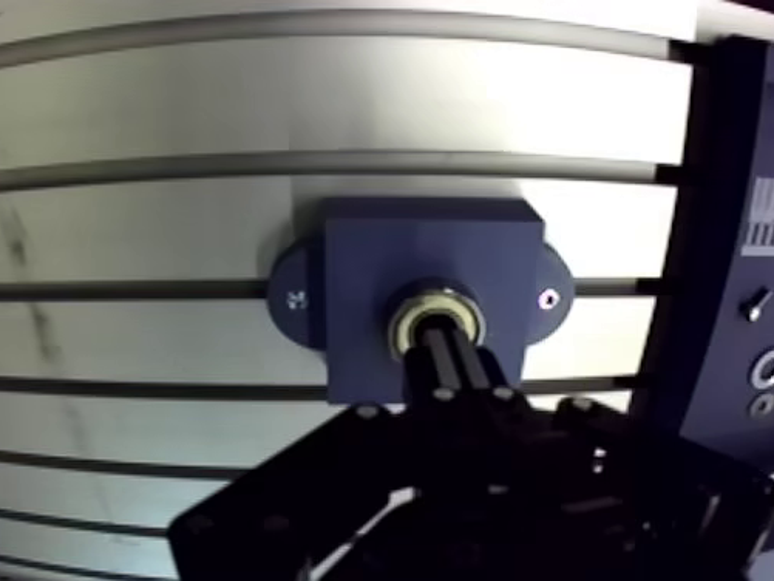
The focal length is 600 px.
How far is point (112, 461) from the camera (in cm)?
27.3
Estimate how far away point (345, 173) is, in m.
0.21
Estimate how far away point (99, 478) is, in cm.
28.0
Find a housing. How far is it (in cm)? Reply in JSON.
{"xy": [377, 255], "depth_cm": 19.7}
